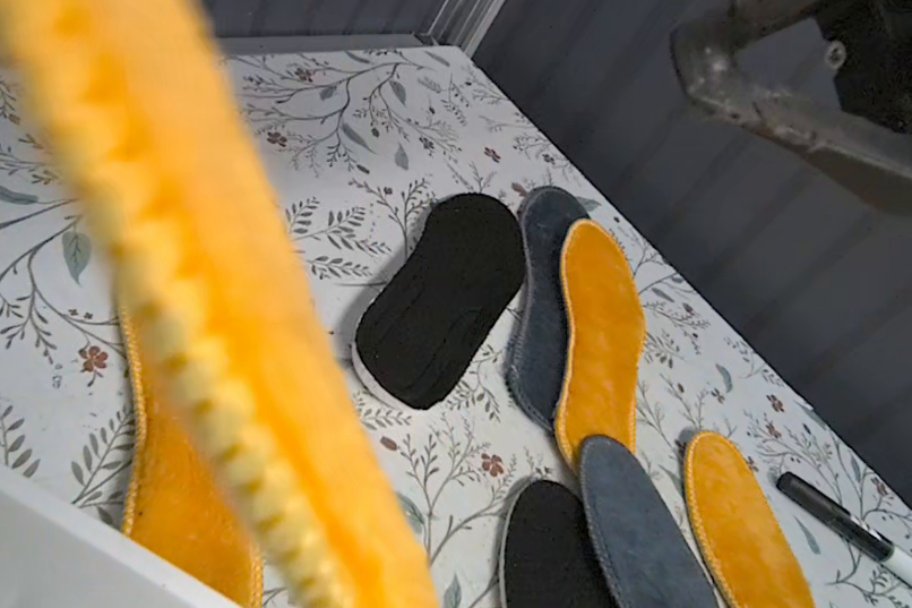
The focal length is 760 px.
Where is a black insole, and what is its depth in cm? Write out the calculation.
Pixel: (441, 301)
Edges: (398, 269), (490, 328)
Apparent size = √((490 − 398)² + (328 − 269)²) = 109 px
True size ≈ 6.9 cm
Depth = focal length × true size ÷ apparent size = 760 × 6.9 ÷ 109 = 48.1 cm
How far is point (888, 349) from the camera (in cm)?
60.9
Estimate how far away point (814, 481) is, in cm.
55.2
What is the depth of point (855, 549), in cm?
51.9
